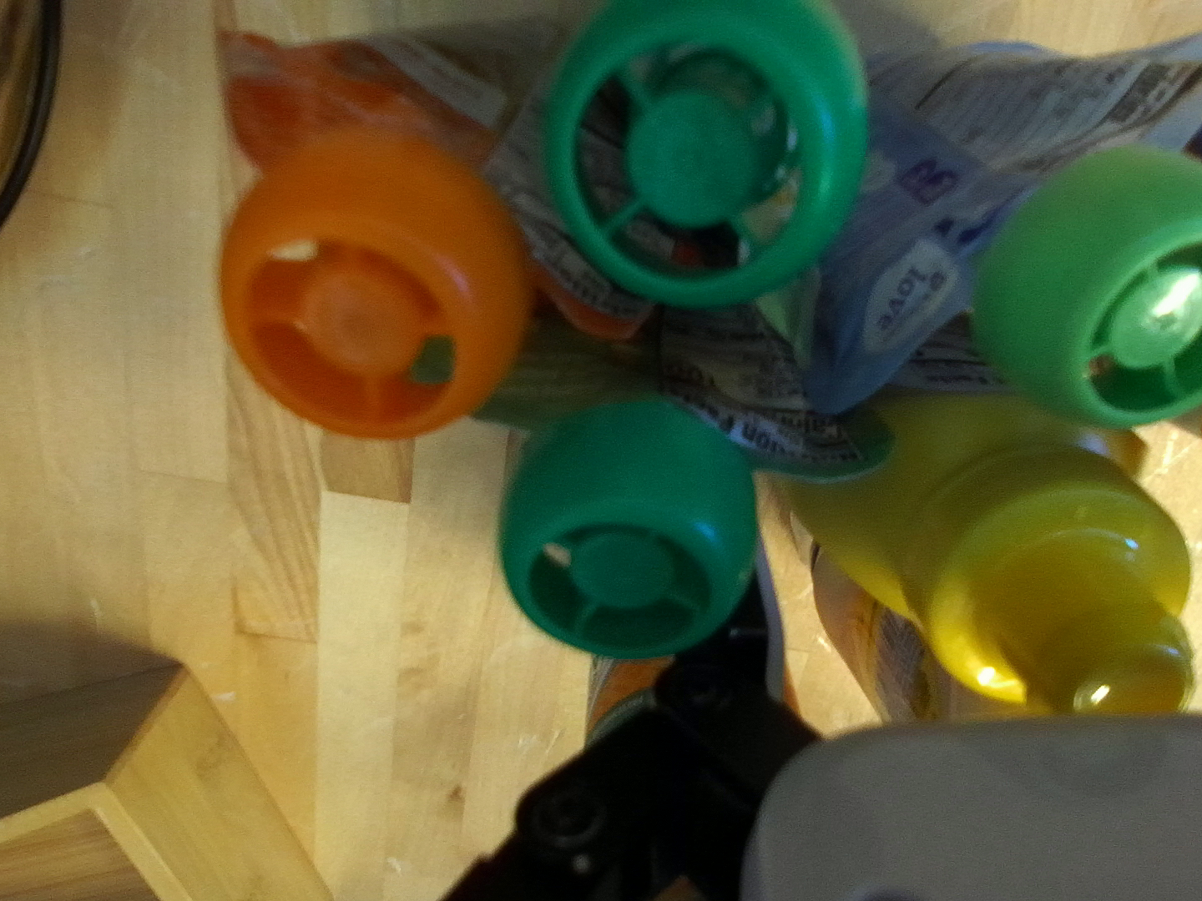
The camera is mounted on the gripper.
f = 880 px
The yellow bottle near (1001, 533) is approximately 5.8cm in width.
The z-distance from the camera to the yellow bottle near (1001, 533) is 12.8cm.
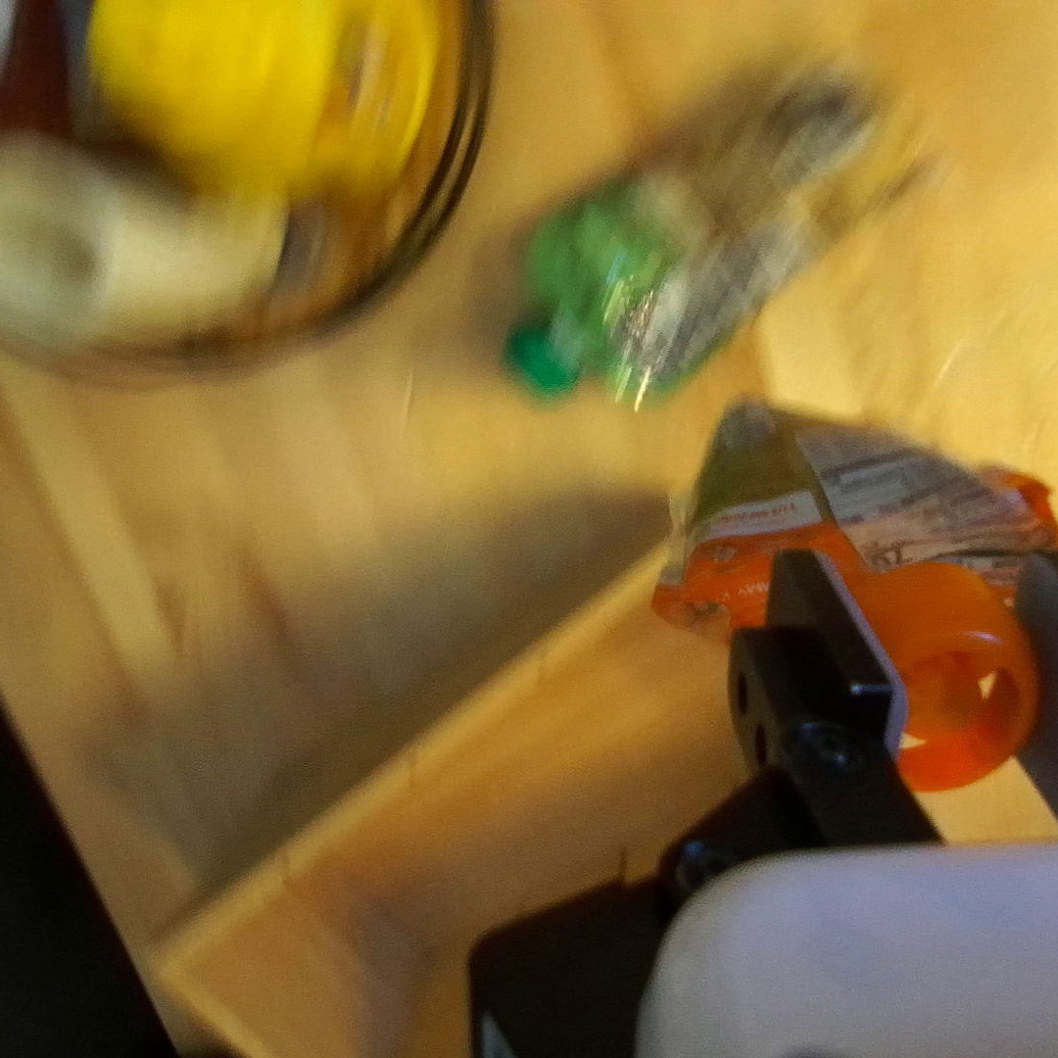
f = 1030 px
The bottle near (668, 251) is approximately 6.5cm in width.
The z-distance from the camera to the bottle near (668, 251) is 35.9cm.
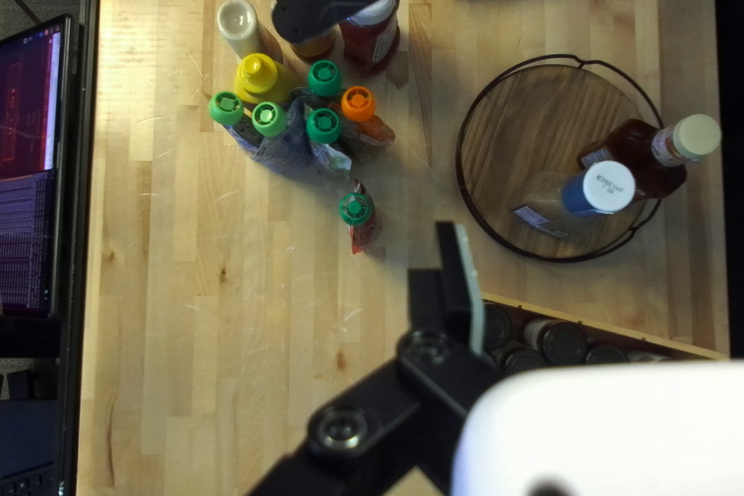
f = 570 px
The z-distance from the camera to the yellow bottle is 55.3cm.
